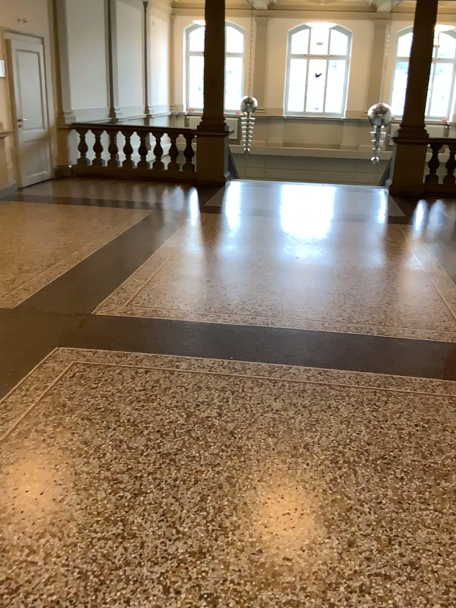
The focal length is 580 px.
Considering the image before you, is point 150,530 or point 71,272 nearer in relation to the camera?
point 150,530

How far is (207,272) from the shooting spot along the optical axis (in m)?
4.98

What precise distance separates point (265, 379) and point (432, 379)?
37.2 inches

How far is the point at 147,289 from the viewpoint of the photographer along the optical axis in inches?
180

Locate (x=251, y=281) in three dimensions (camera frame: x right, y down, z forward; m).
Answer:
(0.20, -0.19, 4.79)

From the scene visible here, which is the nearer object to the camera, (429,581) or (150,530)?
(429,581)

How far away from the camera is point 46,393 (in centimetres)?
302

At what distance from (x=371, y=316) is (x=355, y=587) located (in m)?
2.45

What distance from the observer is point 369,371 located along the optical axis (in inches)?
132

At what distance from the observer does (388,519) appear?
2.20 meters

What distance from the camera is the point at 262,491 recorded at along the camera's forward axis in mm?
2331

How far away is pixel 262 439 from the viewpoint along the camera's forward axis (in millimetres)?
2676

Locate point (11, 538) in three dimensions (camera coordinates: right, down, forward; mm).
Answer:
(-754, 814, 2078)

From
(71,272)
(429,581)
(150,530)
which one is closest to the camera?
(429,581)

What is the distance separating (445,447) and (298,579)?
3.48ft

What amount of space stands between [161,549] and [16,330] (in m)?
2.18

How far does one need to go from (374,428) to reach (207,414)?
0.80 meters

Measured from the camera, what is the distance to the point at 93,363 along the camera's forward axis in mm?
3356

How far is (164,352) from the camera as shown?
356 centimetres

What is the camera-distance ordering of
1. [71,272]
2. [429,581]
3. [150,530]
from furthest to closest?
[71,272]
[150,530]
[429,581]

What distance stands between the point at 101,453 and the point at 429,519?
53.3 inches

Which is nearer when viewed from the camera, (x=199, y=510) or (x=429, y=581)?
(x=429, y=581)

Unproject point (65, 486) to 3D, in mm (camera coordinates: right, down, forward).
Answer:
(-638, 716, 2337)
